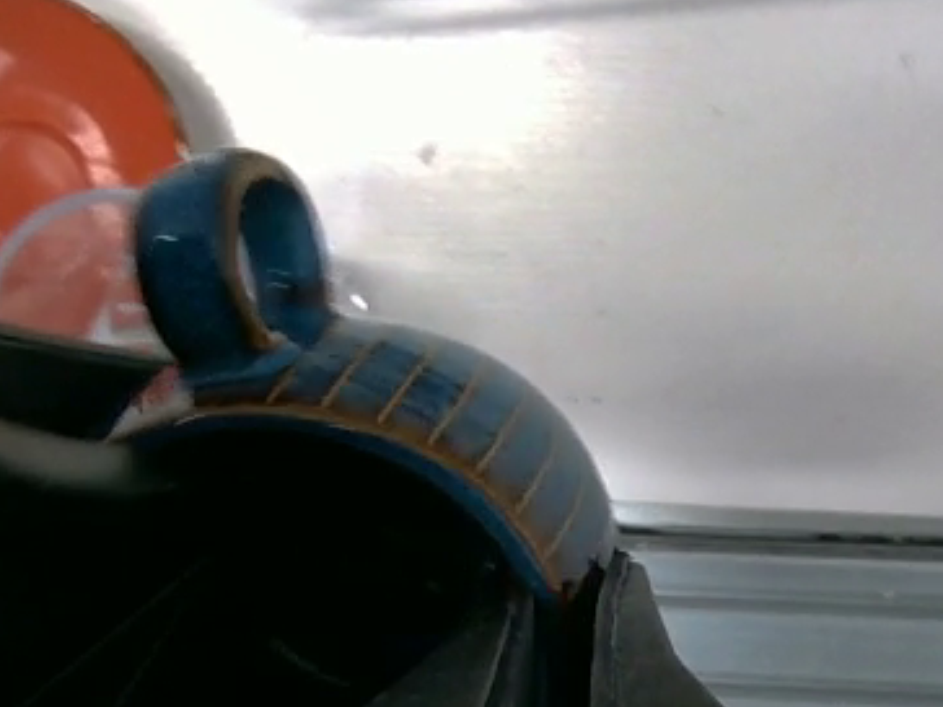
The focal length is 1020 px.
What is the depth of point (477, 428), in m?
0.13
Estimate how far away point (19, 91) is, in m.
0.32
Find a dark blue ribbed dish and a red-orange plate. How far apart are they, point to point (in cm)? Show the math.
Dark blue ribbed dish: pixel (262, 350), depth ≈ 12.8 cm
Red-orange plate: pixel (9, 99), depth ≈ 31.8 cm
Gap across the image ≈ 17.6 cm
Depth gap = 31.8 − 12.8 = 19.0 cm
Distance = √(gap across the image² + depth gap²) = √(17.6² + 19.0²) = 25.9 cm
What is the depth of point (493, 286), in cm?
32.3
